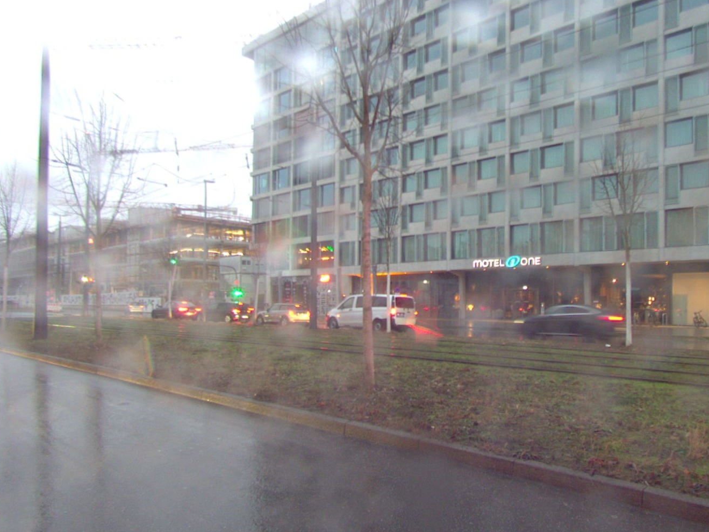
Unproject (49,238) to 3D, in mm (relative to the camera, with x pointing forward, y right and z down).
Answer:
(18982, -10083, -877)

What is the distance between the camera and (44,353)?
14.1 meters

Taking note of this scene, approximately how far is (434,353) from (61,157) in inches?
413

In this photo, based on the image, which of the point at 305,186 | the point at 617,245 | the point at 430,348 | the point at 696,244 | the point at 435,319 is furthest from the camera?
the point at 305,186

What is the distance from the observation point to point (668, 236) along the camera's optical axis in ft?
109

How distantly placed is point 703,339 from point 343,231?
36.0 metres

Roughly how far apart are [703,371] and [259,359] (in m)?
8.97

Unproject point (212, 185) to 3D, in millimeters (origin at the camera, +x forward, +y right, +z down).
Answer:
(35025, -8806, -4902)

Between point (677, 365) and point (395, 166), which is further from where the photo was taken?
point (677, 365)

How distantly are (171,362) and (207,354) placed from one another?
202 cm

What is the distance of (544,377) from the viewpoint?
8.49m

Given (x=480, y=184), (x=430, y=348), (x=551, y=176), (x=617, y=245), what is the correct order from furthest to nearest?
(x=480, y=184), (x=551, y=176), (x=617, y=245), (x=430, y=348)

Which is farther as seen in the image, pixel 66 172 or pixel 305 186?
pixel 305 186

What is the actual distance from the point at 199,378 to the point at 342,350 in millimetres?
5294

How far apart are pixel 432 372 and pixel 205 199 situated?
28.1 m

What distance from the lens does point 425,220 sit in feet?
157

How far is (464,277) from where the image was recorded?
46.9 meters

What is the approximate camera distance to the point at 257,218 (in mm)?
71277

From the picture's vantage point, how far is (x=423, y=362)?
434 inches

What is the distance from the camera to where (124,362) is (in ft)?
39.1

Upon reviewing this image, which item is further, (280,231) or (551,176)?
(280,231)

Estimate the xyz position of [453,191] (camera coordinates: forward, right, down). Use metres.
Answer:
(45.77, 8.66, -6.18)

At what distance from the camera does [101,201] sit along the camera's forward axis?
49.5ft
